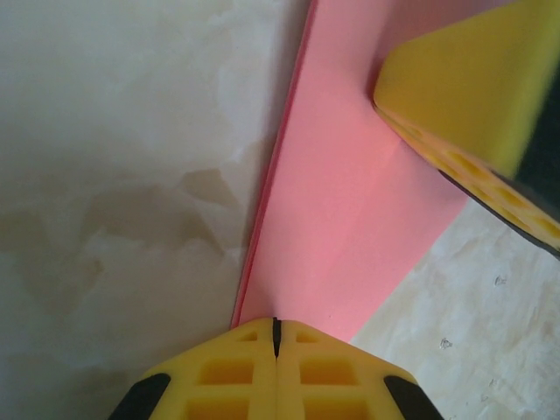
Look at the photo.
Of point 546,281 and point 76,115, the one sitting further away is point 546,281.
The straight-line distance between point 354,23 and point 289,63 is 0.02 meters.
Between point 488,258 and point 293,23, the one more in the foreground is point 293,23.
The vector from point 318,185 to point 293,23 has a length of 0.04 meters.
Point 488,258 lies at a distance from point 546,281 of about 0.10 meters.
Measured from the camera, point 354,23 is 0.09 meters away.
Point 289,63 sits 0.08 meters from the camera.
